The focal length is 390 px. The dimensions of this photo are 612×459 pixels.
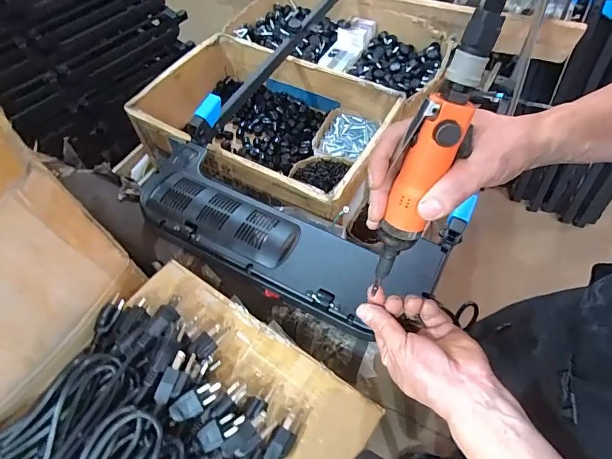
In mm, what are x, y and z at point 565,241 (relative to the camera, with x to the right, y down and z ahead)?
(1067, 47, 1597)

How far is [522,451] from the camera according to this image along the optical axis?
0.327 metres

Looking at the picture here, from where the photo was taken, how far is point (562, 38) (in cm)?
97.1

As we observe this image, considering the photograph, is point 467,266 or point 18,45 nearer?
point 18,45

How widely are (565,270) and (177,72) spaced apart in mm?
1603

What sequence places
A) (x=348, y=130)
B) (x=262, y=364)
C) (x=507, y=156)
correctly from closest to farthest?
(x=507, y=156) < (x=262, y=364) < (x=348, y=130)

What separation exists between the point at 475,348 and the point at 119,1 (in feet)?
5.447

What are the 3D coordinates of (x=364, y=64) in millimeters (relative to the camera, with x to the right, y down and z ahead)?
(162, -456, 1074)

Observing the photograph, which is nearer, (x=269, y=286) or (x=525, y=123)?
(x=525, y=123)

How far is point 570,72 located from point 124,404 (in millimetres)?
1389

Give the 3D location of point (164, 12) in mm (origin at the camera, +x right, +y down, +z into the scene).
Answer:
(-567, -871, 1548)

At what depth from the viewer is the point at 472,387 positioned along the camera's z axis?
1.169 ft

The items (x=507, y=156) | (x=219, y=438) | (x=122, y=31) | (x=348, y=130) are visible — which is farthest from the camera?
(x=122, y=31)

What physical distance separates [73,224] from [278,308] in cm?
28.7

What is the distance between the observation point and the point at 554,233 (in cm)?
158.9

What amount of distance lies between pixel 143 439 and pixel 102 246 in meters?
0.221

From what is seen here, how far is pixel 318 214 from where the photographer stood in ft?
2.367

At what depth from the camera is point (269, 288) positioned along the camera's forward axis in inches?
21.86

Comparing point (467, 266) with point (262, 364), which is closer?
point (262, 364)

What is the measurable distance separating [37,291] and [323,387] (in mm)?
326

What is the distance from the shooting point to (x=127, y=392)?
1.316 ft

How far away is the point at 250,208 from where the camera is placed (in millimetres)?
604

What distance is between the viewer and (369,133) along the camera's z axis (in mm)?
901
